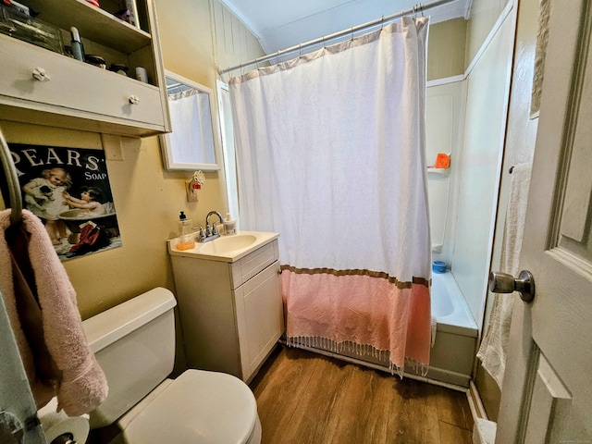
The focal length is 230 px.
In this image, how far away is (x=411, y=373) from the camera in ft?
4.79

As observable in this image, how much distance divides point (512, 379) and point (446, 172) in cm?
182

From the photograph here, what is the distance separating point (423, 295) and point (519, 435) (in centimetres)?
84

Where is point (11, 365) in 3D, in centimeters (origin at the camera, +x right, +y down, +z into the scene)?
(-33, 17, 27)

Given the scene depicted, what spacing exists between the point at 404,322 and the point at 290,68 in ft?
5.34

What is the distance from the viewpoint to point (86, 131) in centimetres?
96

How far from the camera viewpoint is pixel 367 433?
3.77ft

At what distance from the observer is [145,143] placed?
1.18m

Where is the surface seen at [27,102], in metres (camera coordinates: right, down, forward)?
(-0.76, -0.34, 0.66)

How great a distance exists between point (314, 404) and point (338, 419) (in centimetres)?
14

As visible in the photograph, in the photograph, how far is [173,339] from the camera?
3.51 ft

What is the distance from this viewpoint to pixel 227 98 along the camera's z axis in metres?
1.72

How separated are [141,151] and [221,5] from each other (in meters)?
1.21

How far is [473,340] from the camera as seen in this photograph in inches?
51.2

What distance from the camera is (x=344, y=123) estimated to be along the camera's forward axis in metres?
1.33

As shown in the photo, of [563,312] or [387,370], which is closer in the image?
[563,312]

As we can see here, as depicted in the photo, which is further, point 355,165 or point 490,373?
point 355,165

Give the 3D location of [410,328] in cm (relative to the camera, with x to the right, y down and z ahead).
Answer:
(68, 63, 138)

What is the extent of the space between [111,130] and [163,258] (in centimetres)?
66

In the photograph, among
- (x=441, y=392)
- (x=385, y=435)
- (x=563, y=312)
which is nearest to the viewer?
(x=563, y=312)

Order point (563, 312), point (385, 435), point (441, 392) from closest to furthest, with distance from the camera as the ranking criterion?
point (563, 312)
point (385, 435)
point (441, 392)

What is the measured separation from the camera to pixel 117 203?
108 centimetres

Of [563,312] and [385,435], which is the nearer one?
[563,312]
